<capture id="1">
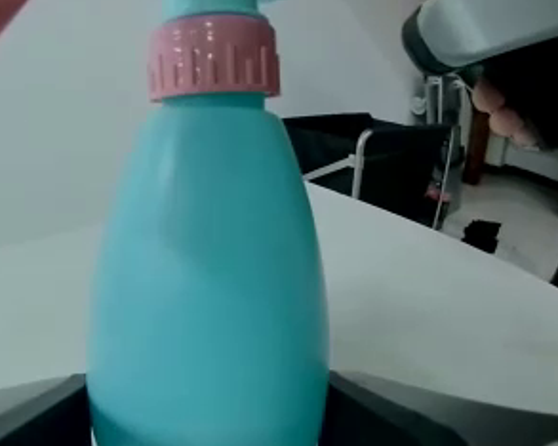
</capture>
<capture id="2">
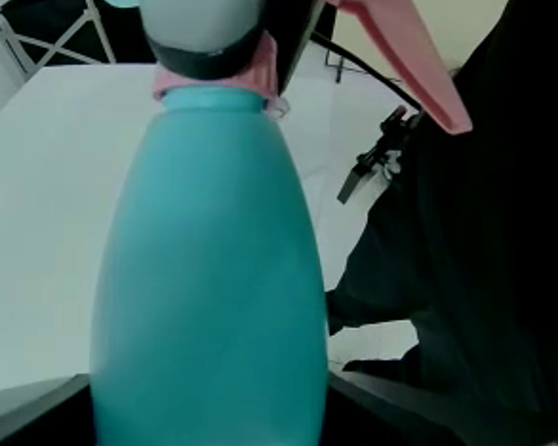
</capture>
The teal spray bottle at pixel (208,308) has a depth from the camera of 2 inches.
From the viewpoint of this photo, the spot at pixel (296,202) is 3 inches away.
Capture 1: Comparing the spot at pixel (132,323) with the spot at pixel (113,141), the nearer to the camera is the spot at pixel (132,323).
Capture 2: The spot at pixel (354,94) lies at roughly 64 inches from the camera.
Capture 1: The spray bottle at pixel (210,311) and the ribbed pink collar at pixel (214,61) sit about 2 inches from each other.
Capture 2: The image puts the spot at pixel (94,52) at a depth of 31 inches.
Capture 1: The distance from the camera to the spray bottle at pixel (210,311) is 2 inches.
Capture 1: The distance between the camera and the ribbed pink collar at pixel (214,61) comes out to 2 inches.
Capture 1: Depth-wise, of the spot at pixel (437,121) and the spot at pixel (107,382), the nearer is the spot at pixel (107,382).
